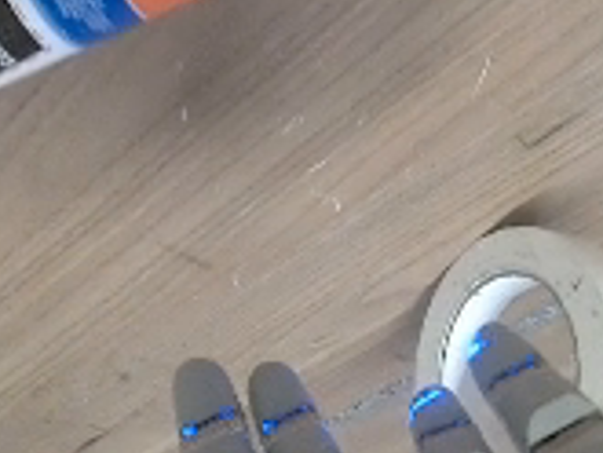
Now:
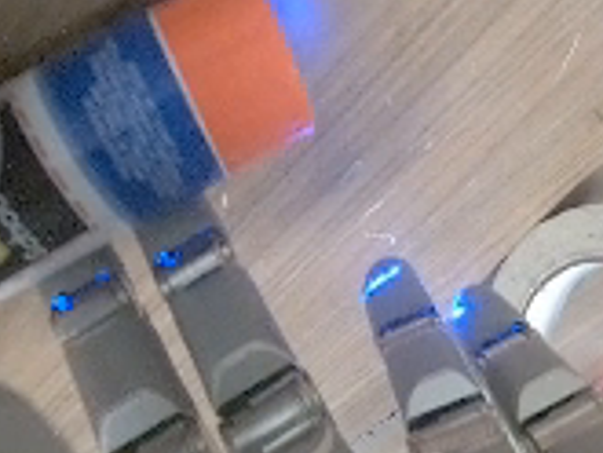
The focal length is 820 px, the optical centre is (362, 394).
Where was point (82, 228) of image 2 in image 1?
[38, 47]
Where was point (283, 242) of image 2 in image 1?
[236, 172]
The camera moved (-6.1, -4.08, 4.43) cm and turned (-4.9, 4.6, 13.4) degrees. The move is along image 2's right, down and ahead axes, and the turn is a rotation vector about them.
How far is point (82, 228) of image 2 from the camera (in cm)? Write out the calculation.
Match in image 1: (38, 47)
Lens distortion: small, but non-square pixels can throw off triangulation
Depth ≈ 12.5 cm
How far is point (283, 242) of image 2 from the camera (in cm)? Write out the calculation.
Match in image 1: (236, 172)
Lens distortion: small, but non-square pixels can throw off triangulation
Depth ≈ 22.4 cm
